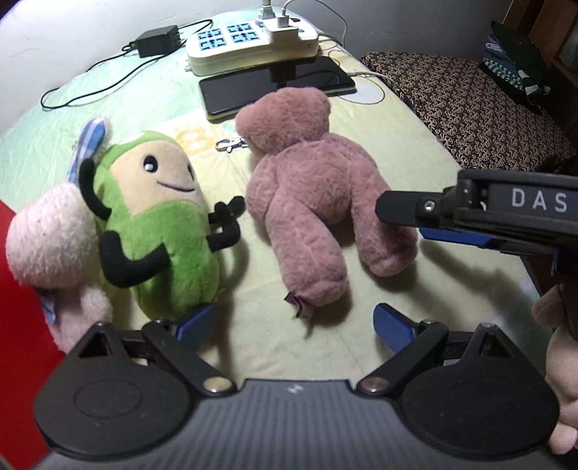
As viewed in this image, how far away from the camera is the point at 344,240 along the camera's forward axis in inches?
7.62

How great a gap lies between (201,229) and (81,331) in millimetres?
104

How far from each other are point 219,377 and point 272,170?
14.0cm

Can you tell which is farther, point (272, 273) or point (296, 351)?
point (272, 273)

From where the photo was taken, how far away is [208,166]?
0.215 m

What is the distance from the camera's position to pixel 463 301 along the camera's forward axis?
0.179 m

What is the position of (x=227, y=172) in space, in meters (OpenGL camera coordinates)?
(-0.058, 0.056, -0.213)

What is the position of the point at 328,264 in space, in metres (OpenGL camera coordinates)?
(0.017, -0.013, -0.146)

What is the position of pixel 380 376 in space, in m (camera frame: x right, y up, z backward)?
(0.022, -0.037, -0.064)

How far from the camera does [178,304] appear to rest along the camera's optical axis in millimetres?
129

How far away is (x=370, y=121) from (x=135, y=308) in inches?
10.57

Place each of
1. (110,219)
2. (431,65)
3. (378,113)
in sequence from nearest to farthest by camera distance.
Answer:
(110,219)
(378,113)
(431,65)

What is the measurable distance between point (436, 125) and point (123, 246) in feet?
1.748

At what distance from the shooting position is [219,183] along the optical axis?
0.683 ft

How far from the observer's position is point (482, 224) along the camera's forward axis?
73 mm

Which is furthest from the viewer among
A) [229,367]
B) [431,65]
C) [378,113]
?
[431,65]

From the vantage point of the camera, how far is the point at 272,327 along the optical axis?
16.7 cm

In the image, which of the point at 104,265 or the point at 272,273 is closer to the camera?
the point at 104,265

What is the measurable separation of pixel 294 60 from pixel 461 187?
0.967 ft

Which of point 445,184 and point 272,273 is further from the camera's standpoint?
point 445,184

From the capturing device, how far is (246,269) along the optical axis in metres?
0.182

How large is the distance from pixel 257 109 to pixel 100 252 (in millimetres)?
138

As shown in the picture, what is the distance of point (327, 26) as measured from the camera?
18.62 inches
